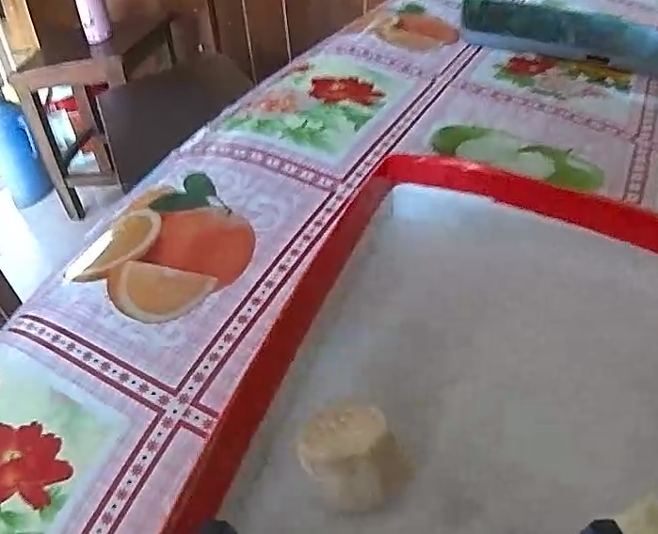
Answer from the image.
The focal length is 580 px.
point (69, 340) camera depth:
0.202 m.
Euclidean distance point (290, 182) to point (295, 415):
0.118 m.
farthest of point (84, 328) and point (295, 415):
Point (84, 328).
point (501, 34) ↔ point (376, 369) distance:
0.274 m.
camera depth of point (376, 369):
0.188 m.
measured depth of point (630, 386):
0.175 m.
